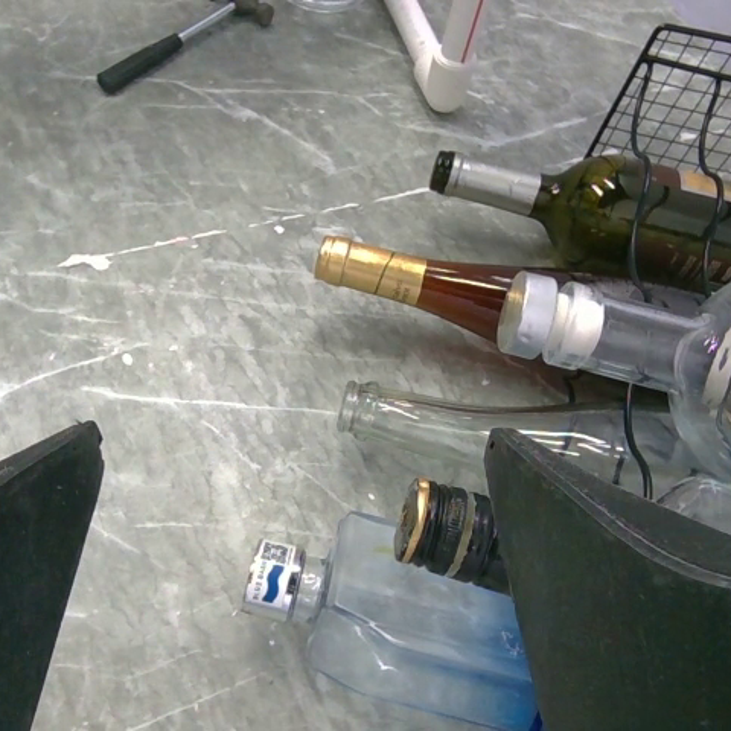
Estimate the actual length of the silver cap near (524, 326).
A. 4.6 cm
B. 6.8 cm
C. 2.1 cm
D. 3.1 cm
D

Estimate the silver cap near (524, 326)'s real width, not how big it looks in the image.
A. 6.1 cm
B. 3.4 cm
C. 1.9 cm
C

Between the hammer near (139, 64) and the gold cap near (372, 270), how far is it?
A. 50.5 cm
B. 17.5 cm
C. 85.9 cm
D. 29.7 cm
D

